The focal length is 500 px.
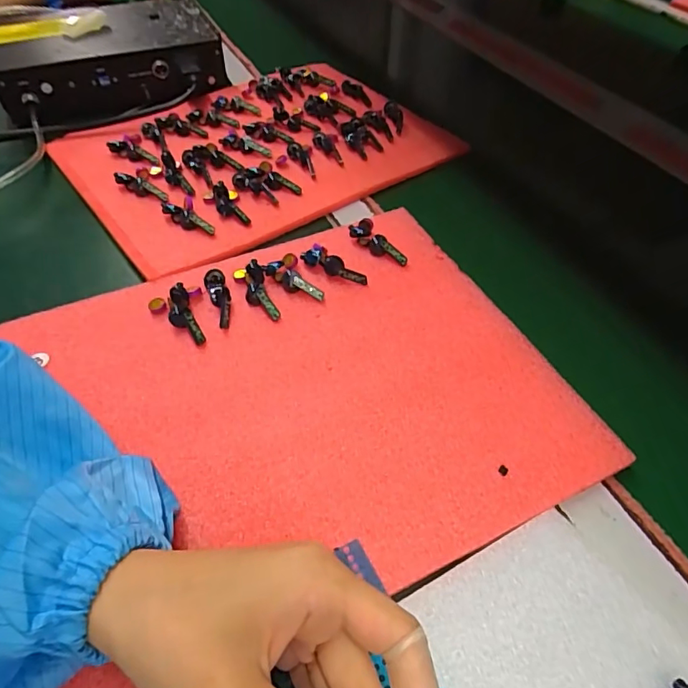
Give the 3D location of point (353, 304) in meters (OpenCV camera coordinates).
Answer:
(0.007, -0.029, 0.362)

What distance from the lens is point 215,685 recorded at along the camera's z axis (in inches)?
5.79

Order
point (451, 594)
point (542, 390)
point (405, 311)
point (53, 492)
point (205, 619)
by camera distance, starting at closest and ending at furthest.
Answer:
1. point (205, 619)
2. point (53, 492)
3. point (451, 594)
4. point (542, 390)
5. point (405, 311)

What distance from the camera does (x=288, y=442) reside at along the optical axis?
0.29 metres

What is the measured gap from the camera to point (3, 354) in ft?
0.88

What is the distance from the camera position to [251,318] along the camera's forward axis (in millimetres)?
352

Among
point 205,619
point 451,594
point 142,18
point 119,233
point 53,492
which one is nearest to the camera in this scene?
point 205,619

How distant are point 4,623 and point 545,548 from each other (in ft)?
0.76

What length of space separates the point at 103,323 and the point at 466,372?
250 millimetres

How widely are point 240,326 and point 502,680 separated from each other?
0.815 ft

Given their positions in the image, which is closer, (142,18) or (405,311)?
(405,311)

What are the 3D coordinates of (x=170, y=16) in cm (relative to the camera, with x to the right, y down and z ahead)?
(-21.2, -40.0, 60.5)

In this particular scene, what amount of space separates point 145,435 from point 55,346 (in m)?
0.10

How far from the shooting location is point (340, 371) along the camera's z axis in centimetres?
32.4

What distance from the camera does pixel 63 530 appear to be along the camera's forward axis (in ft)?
0.58

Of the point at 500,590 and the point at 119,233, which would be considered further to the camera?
the point at 119,233

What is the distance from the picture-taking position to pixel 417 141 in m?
0.53

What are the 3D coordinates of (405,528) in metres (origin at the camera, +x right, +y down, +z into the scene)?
(0.032, 0.096, 0.258)

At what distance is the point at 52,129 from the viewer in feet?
1.68

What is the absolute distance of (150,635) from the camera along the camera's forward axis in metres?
0.16

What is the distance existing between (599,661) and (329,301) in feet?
0.84

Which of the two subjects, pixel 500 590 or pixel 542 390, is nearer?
pixel 500 590

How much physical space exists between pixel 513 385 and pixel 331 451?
12.4 cm
